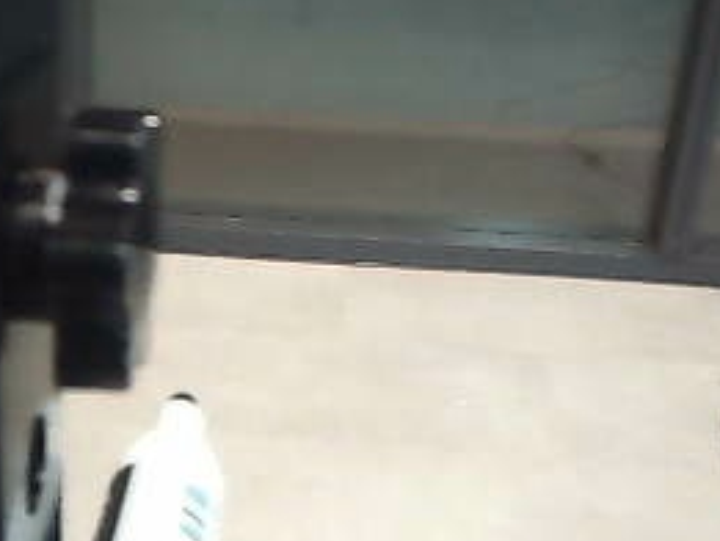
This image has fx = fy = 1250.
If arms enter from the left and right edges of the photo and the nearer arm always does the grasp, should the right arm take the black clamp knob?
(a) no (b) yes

a

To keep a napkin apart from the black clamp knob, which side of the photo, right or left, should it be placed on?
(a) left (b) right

b

